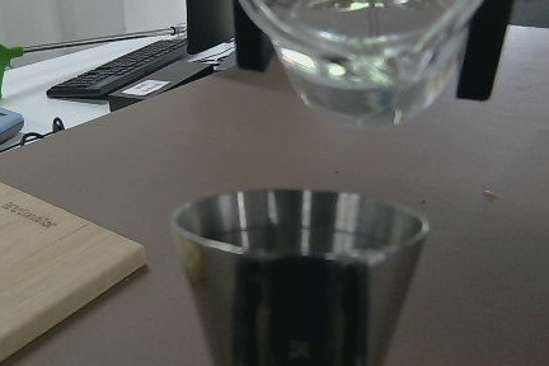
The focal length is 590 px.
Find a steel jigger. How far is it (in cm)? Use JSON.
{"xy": [299, 294], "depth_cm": 9.1}
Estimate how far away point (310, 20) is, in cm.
18.8
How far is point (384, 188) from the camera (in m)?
0.56
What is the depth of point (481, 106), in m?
0.77
